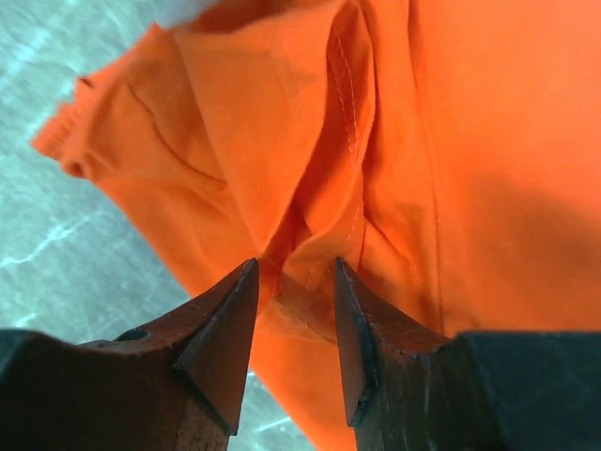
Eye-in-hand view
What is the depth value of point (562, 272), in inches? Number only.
5.0
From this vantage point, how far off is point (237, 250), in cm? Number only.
17.8
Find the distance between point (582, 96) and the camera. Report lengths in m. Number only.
0.115
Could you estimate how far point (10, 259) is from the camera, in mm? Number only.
262
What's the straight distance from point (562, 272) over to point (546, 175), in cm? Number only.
3.4
